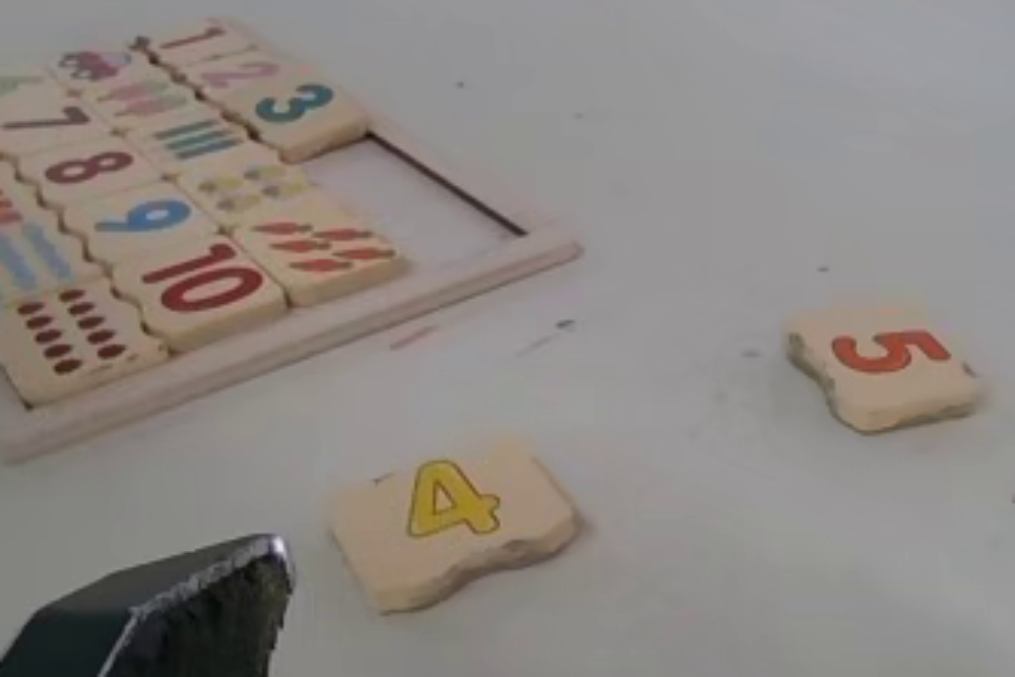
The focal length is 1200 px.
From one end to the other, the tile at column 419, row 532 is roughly 3.7 centimeters.
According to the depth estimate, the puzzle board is 27.4 centimeters from the camera.
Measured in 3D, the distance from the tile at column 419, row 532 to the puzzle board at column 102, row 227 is 13.6 centimeters.
